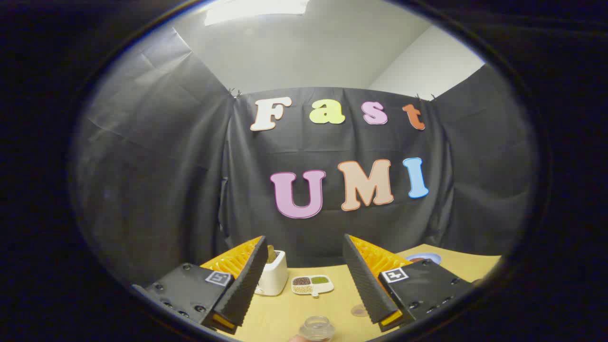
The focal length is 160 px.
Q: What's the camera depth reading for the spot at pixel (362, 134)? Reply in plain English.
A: The distance from the camera to the spot at pixel (362, 134) is 0.961 metres.
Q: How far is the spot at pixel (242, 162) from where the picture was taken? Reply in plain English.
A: From where the picture was taken, the spot at pixel (242, 162) is about 0.878 metres away.
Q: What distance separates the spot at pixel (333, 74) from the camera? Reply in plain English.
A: The camera is separated from the spot at pixel (333, 74) by 1.783 metres.
